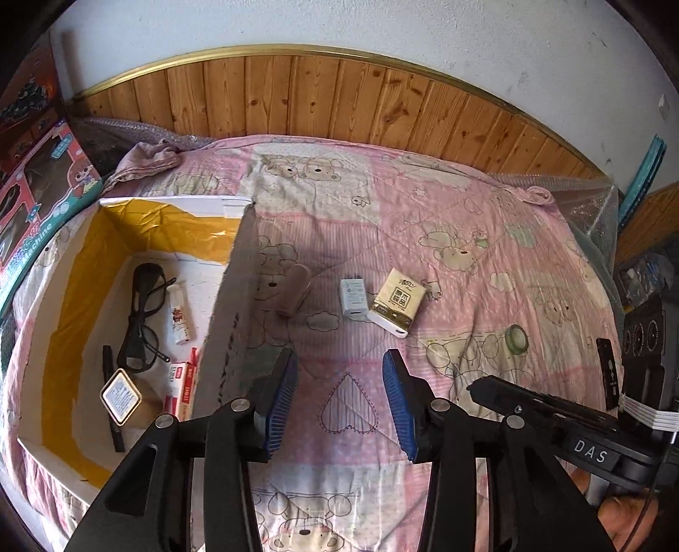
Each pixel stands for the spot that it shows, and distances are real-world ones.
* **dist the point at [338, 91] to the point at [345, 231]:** 12.2 in
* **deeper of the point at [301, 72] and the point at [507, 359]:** The point at [301, 72]
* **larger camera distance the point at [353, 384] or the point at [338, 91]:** The point at [338, 91]
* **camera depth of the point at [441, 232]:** 17.1 in
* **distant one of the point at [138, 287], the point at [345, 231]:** The point at [345, 231]
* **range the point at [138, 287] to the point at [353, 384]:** 11.7 in
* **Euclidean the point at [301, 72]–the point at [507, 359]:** 24.4 in
